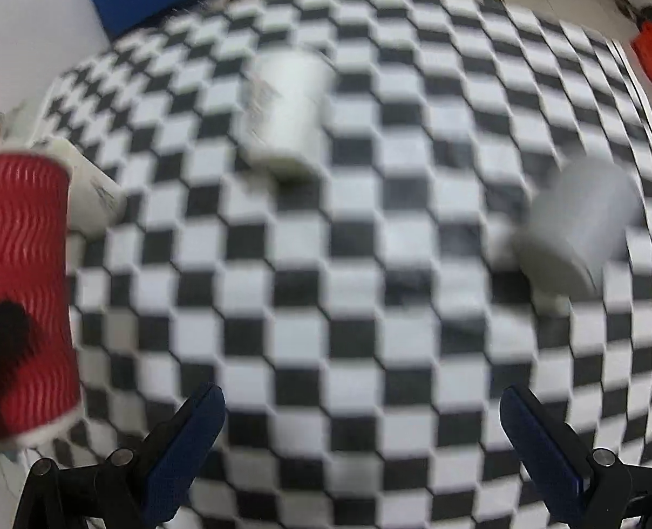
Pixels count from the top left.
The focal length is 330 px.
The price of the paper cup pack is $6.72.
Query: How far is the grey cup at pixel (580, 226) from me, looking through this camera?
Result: The distance from the camera to the grey cup at pixel (580, 226) is 17.2 centimeters.
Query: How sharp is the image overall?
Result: The image is noticeably blurry, with soft edges on the objects.
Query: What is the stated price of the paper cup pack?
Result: $6.72
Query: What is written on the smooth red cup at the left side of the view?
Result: The red cup is ridged, not smooth, and no writing is visible on it.
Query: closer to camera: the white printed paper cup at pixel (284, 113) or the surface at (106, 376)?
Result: Of the surface at (106, 376) and the white printed paper cup at pixel (284, 113), the one nearer the lens is the white printed paper cup at pixel (284, 113).
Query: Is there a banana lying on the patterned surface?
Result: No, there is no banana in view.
